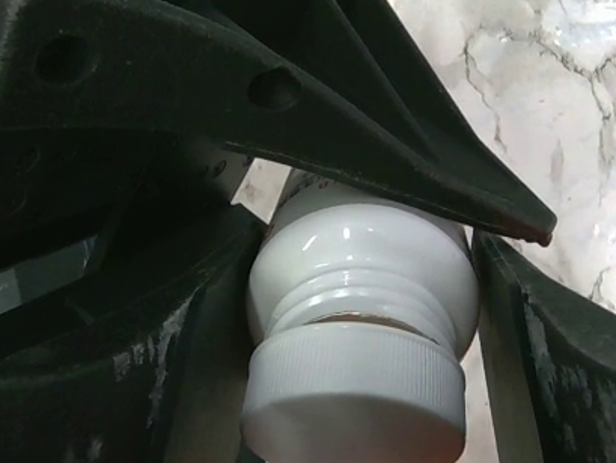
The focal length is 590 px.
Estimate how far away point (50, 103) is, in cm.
7.8
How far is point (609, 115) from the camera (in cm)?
26.7
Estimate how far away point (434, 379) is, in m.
0.100
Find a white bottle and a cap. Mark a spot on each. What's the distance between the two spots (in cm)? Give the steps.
White bottle: pixel (362, 300), depth ≈ 10.5 cm
Cap: pixel (351, 401), depth ≈ 9.6 cm
Gap across the image ≈ 1.5 cm
Depth gap = 10.5 − 9.6 = 0.9 cm
Straight-line distance = √(gap across the image² + depth gap²) = √(1.5² + 0.9²) = 1.7 cm
